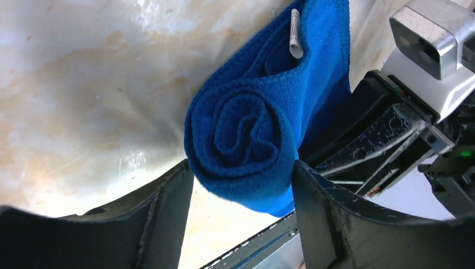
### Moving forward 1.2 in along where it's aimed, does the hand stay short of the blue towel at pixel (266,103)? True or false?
False.

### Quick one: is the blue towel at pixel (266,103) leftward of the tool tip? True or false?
False.

